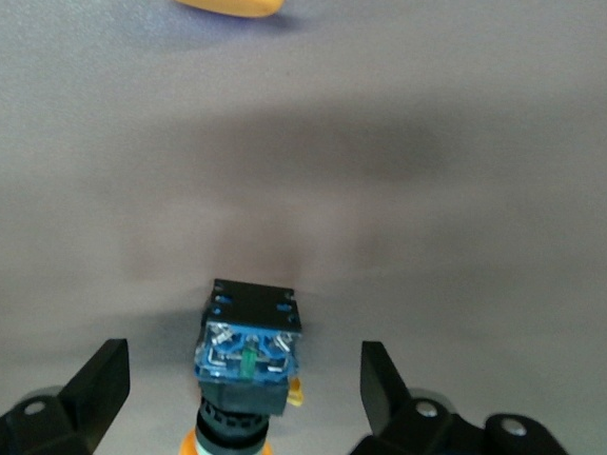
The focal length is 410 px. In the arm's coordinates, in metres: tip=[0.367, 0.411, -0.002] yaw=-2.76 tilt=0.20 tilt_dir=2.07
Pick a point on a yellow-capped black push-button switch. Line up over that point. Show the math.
Yellow-capped black push-button switch: pixel (247, 371)
Going straight down, the gripper lands at: (249, 352)
Gap right in the picture ≈ 0.000 m
Gap up in the picture ≈ 0.010 m (measured parallel to the ground, though from here the point appears below the landing spot)
Picture right, in the arm's axes = (cos(yaw), sin(yaw)) = (cos(-2.76), sin(-2.76)) = (-0.928, -0.372)
Picture up, in the arm's axes = (-sin(yaw), cos(yaw)) = (0.372, -0.928)
Move = gap right × picture right + gap up × picture up = 0.000 × (-0.928, -0.372) + 0.010 × (0.372, -0.928) = (0.004, -0.009) m
Target = tip + move = (0.367, 0.411) + (0.004, -0.009) = (0.371, 0.402) m
Length of the move = √(0.004² + (-0.009)²) = 0.010 m
Already lined up (within 0.02 m)? 0.010 < 0.02, so yes
